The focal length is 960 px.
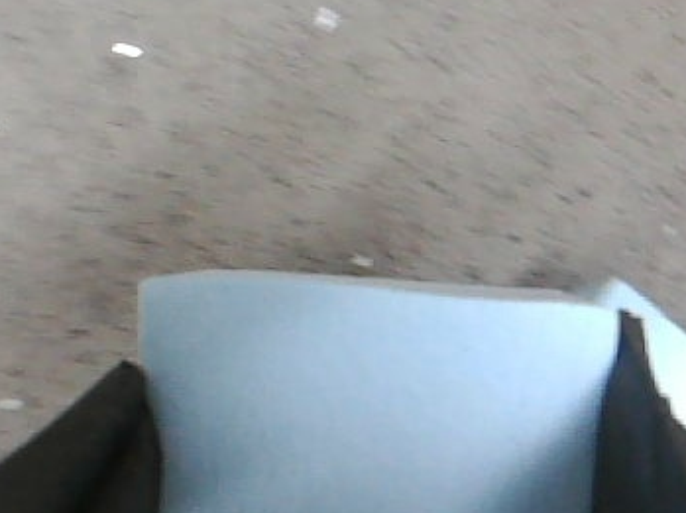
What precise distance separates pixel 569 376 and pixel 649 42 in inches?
8.93

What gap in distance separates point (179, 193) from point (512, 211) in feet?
0.335

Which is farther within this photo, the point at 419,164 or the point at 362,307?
the point at 419,164

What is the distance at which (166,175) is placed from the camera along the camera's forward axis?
11.52 inches

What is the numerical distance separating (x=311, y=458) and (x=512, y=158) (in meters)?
0.205

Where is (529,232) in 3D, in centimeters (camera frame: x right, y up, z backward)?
(5.8, 0.7, -29.8)

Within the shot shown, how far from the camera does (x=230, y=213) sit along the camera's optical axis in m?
0.292

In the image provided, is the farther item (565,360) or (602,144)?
(602,144)

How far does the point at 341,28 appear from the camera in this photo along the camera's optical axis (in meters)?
0.303

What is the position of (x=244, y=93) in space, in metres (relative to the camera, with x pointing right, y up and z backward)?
(-0.030, 0.050, -0.298)

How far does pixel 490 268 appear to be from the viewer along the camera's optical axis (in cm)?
29.6

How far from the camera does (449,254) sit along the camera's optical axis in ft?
0.969

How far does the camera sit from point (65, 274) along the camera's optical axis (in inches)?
11.29

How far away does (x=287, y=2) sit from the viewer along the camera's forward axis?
303 mm

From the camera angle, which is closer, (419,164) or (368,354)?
(368,354)

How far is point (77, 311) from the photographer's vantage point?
0.285 metres

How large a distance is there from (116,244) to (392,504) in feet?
0.638

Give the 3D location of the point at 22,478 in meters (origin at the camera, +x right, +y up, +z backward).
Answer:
(-0.029, -0.020, -0.090)

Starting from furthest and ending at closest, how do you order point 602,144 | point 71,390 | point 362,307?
point 602,144 > point 71,390 > point 362,307

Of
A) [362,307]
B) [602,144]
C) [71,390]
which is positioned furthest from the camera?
[602,144]

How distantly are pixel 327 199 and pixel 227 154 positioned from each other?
33mm

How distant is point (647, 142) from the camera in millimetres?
305

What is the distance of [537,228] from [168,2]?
0.441 feet
